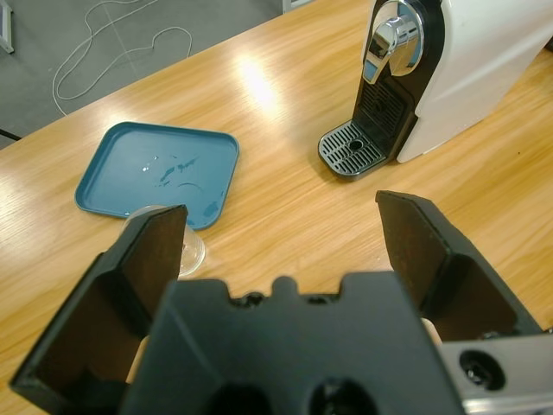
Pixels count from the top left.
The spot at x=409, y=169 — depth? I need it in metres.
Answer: about 0.380 m
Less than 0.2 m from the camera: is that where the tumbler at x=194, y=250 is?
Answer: no
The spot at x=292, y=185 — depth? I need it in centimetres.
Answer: about 38.7 cm
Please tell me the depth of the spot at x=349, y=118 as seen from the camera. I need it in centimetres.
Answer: about 42.2 cm
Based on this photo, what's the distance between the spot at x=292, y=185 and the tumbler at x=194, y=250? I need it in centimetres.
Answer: about 17.0 cm
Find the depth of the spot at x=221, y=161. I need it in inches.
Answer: about 16.1 in
